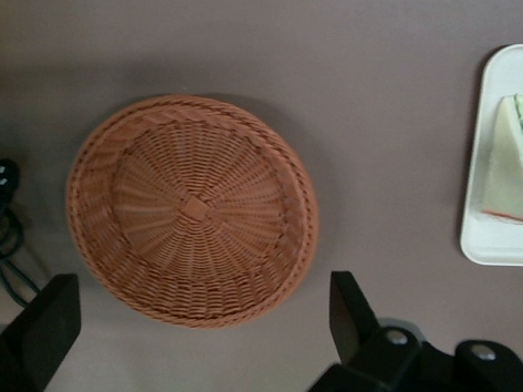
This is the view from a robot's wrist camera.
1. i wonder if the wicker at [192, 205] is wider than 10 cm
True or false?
True.
